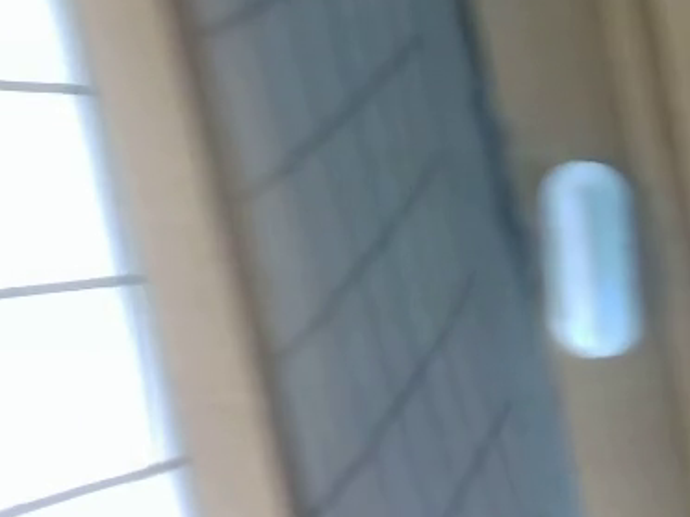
Prompt: Tell me the distance between the camera and pixel column 410, row 125.
Response: roughly 240 millimeters

Prompt: Looking at this photo, what's the depth of pixel column 501, row 423?
Response: roughly 247 millimeters

Prompt: is the camera less than 200 millimeters away from pixel column 141, row 19
(Y/N)
Response: N

Prompt: Hey, which is nearer the camera, pixel column 637, row 493 or pixel column 208, row 210?
Response: pixel column 637, row 493

